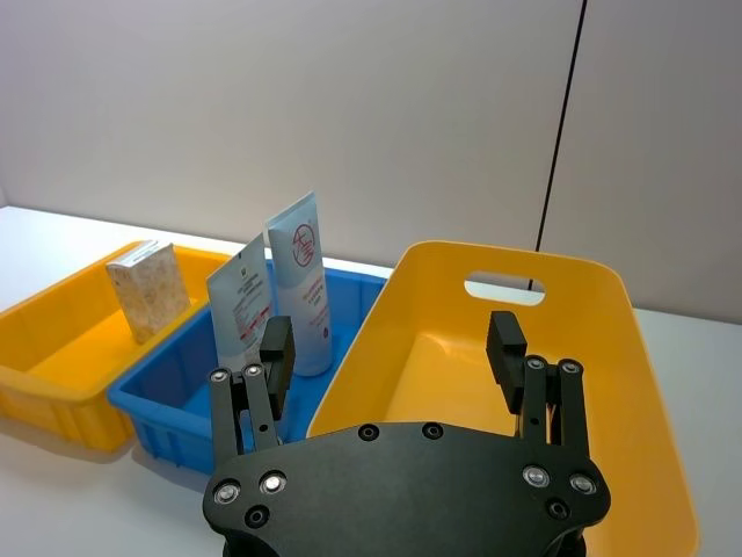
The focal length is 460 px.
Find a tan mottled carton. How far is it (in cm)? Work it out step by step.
Pixel: (147, 290)
Opposite edges: (118, 301), (183, 278)
Size in pixels = √((183 − 118)² + (301 − 278)²) = 69 px
Real size ≈ 6.9 cm
Depth = focal length × real size ÷ size in pixels = 460 × 6.9 ÷ 69 = 46.0 cm
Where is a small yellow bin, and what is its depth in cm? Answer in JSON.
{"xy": [59, 360], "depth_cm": 47.4}
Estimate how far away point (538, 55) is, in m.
0.47
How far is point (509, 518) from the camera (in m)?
0.10
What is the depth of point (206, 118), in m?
0.63
